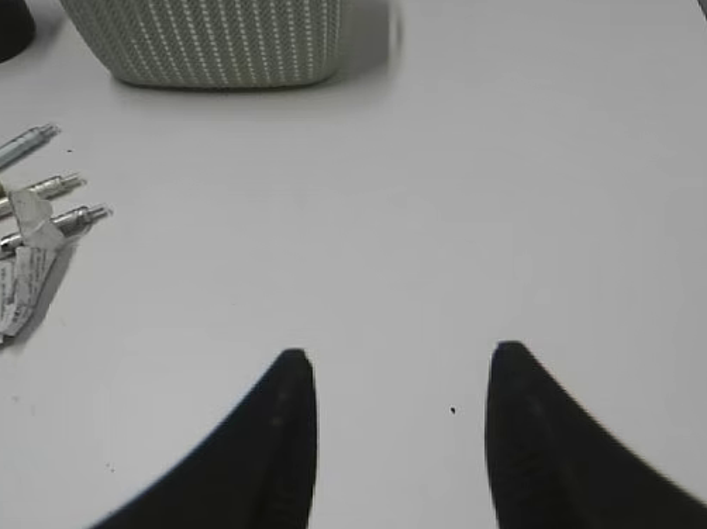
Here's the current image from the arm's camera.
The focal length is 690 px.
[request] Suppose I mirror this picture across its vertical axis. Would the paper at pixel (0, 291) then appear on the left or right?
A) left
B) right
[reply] B) right
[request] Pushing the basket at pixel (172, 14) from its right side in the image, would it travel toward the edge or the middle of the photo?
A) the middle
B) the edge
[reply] B) the edge
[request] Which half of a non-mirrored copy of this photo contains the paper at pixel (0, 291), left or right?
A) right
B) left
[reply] B) left
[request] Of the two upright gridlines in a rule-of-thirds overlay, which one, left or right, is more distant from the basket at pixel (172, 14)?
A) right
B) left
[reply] A) right
